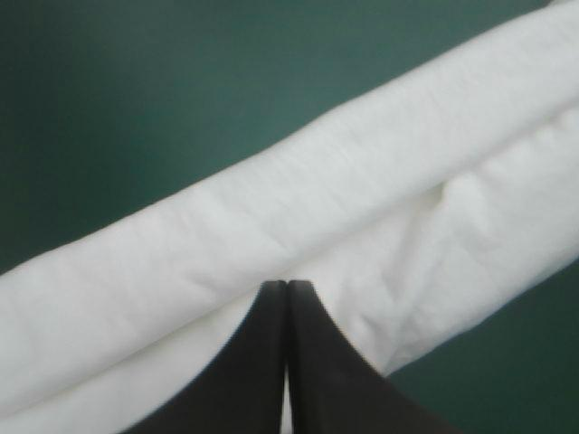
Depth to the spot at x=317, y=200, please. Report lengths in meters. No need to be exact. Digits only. 0.21
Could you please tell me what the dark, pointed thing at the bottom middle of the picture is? Part of the gripper
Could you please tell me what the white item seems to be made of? It seems to be made of soft fabric.
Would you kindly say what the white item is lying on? The white item is lying on a dark green surface.
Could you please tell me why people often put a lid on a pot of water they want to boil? A lid keeps the heat in, so the water boils faster.
